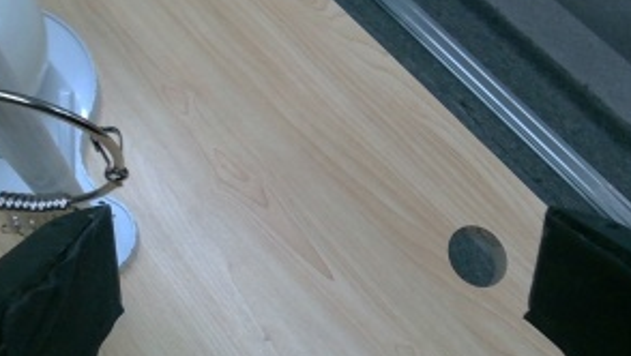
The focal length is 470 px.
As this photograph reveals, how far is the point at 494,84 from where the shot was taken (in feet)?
4.07

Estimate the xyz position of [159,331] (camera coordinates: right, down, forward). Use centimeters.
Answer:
(-10.1, 10.0, 29.4)

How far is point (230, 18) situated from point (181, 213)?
18.7 centimetres

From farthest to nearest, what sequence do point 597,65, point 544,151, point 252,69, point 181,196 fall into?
point 597,65 → point 544,151 → point 252,69 → point 181,196

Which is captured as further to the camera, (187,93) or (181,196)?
(187,93)

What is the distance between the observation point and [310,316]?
32.0cm

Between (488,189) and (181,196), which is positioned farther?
(488,189)

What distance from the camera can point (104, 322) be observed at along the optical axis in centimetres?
8.0

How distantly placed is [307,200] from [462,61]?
102.8 cm

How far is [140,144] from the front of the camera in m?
0.34

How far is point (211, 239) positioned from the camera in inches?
12.85

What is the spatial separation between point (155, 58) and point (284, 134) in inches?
4.85

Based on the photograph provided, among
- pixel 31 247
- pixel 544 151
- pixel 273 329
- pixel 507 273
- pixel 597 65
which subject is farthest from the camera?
pixel 597 65

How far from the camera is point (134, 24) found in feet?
1.27

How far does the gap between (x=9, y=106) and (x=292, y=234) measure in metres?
0.22

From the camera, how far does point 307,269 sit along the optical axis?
0.33m

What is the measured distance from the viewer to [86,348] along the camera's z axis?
7.4 cm

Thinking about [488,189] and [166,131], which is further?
[488,189]

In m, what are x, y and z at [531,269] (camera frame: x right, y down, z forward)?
(0.168, 0.072, 0.375)

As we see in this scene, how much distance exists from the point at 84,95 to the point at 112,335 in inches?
6.99

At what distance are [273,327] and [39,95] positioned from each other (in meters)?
0.23

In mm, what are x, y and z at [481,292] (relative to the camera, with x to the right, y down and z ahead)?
(125, 87, 357)

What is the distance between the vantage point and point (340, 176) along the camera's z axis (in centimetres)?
37.0
